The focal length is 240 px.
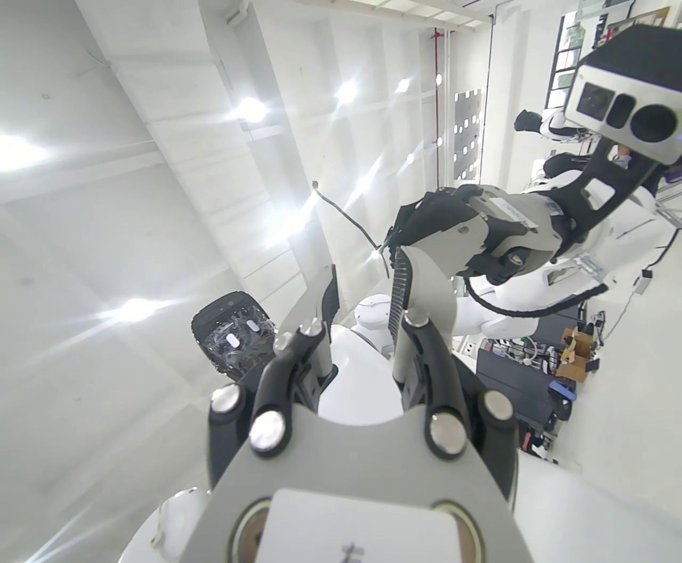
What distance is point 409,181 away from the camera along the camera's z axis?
6.631m

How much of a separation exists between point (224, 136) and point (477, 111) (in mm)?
6084

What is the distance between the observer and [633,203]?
231 millimetres

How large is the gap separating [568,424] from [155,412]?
6586mm

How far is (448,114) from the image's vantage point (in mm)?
6609

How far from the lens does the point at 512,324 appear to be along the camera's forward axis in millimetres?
461

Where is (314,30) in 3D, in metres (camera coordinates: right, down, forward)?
(-0.838, -4.100, 4.189)

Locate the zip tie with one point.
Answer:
(342, 209)

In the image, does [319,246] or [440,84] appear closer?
[319,246]

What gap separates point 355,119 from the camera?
5081 millimetres

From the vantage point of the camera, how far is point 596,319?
3506 millimetres

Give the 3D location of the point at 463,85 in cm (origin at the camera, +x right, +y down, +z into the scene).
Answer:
(269.1, -471.1, 627.4)

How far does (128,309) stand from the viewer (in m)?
3.677

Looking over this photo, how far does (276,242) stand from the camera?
4750 millimetres

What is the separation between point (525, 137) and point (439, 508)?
7.298m

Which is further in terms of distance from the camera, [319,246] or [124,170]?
[319,246]

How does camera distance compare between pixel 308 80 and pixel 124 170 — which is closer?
pixel 124 170

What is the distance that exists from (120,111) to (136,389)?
159.59 inches
